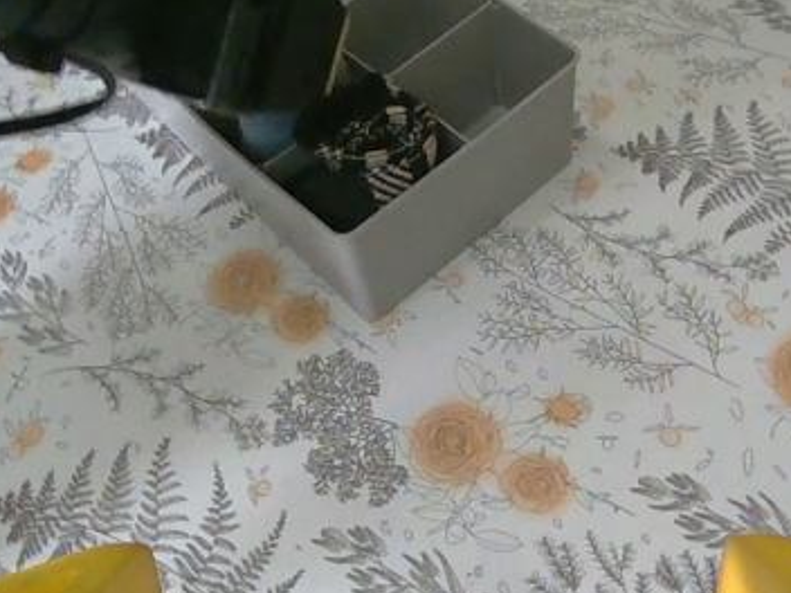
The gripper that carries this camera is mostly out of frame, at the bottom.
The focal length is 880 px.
Counting only the direction the gripper points, the grey tray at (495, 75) is ahead of the jaw tips by 16.2 in.
Measured left/right from the fingertips, the grey tray sits 1.5 in right.
